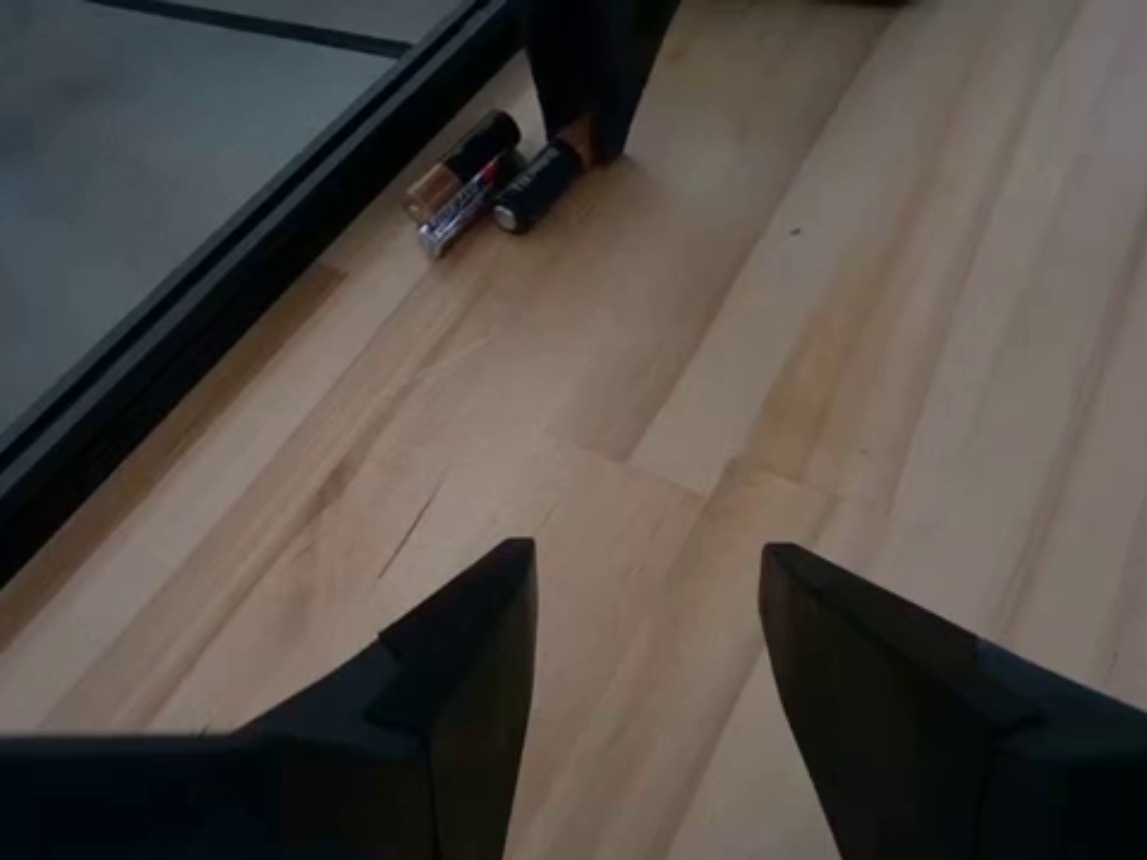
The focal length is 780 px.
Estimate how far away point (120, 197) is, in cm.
181.9
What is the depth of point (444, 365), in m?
0.221
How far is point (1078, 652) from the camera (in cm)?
15.0
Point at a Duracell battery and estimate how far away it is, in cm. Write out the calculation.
Position in the image: (492, 135)
Opposite edges: (410, 216), (510, 120)
Size in pixels = sqrt((510 - 410)^2 + (216 - 120)^2) = 139 px
True size ≈ 4.8 cm
Depth = focal length * true size / size in pixels = 780 * 4.8 / 139 = 26.9 cm
